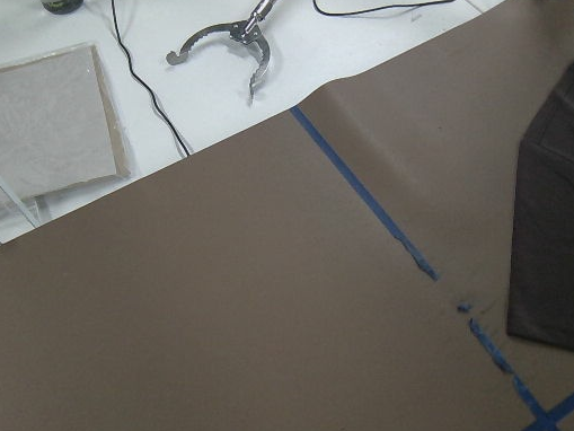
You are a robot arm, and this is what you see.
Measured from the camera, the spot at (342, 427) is 42 cm away.
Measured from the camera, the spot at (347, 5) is 86 cm away.
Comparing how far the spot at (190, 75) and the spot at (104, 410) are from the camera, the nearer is the spot at (104, 410).
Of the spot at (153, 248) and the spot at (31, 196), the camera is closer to the spot at (153, 248).
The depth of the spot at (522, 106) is 60 cm.
